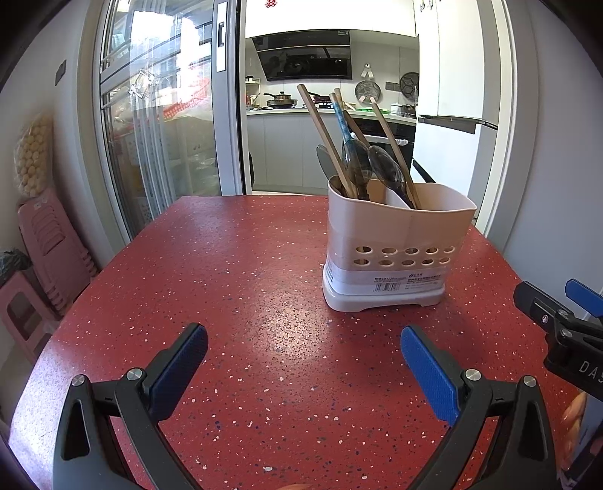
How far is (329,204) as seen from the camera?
20.4 centimetres

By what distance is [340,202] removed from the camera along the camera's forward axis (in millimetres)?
186

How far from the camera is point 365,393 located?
17.3 cm

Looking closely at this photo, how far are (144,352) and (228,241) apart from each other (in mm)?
229

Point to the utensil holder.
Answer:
(396, 249)

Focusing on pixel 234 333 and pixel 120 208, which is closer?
pixel 234 333

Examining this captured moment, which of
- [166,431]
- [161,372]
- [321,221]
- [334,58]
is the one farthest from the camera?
[334,58]

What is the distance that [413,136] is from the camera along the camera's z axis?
152.1 centimetres

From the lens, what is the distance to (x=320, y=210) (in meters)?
0.478

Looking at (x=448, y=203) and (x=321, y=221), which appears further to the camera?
(x=321, y=221)

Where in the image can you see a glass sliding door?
(158, 132)

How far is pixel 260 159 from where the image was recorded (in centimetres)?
197.4

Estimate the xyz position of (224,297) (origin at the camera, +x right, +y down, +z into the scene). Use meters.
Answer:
(-0.098, 0.048, 0.271)

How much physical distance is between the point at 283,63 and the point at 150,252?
2.408 metres

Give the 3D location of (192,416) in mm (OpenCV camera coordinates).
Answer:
(-96, 137, 148)

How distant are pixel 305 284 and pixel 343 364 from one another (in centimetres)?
11.8

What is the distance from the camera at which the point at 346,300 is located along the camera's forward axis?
0.794 ft

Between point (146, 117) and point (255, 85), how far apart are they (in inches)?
77.03

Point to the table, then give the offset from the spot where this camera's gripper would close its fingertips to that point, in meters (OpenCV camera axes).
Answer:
(234, 271), offset (-0.097, -0.015, 0.182)

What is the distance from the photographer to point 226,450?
12.7 cm
